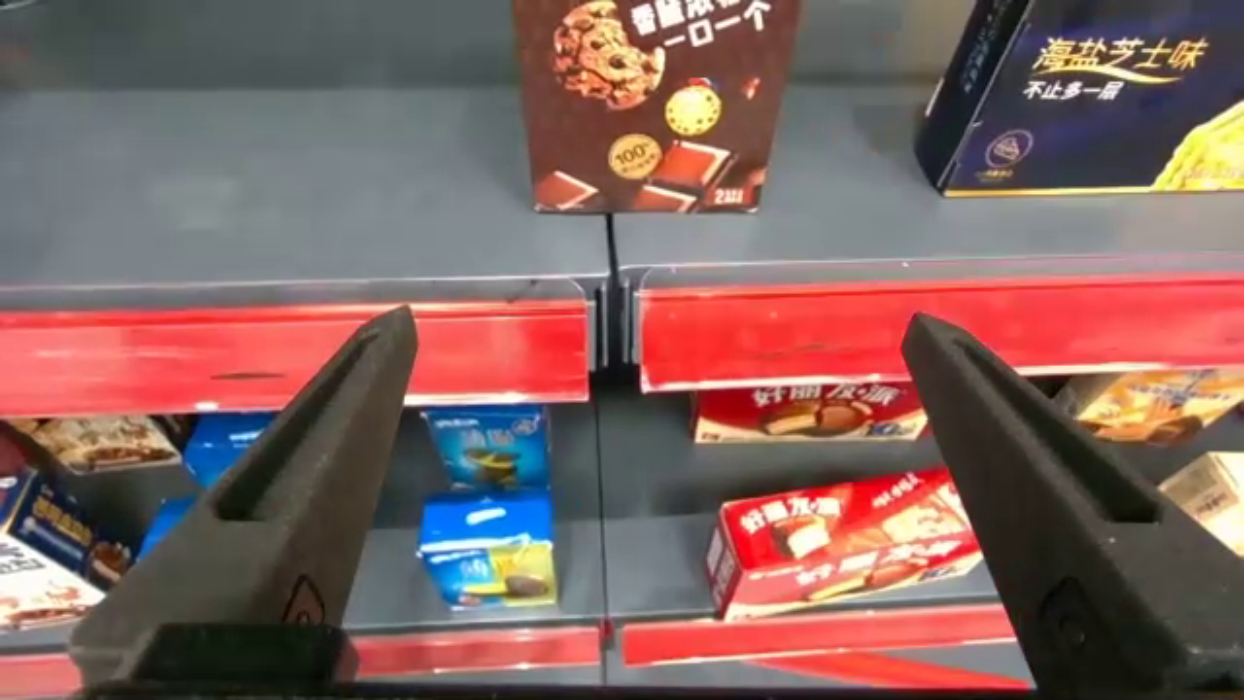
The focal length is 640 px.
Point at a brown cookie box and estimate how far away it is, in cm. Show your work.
Location: (586, 109)
Endpoints: (525, 105), (780, 105)
Size in the image = 780 − 525 = 255 px
Actual size ≈ 8.4 cm
Distance from the camera = focal length × actual size ÷ size in the image = 640 × 8.4 ÷ 255 = 21.1 cm
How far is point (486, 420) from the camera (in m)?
0.507
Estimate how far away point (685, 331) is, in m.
0.224
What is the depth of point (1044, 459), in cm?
8.6
